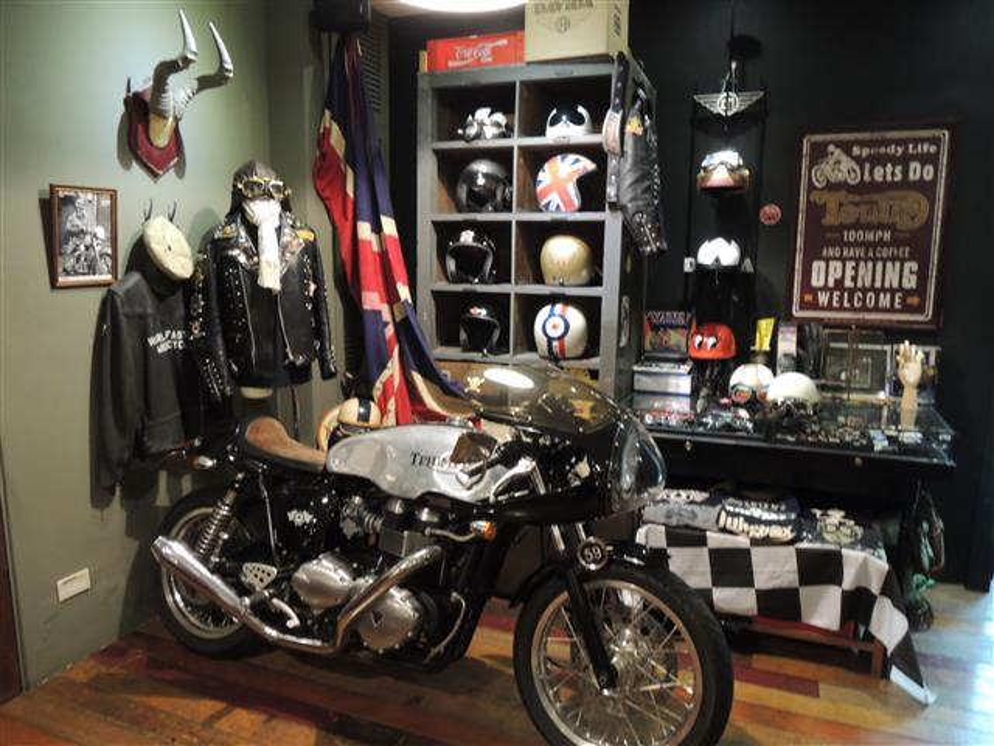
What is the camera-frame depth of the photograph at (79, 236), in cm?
240.1
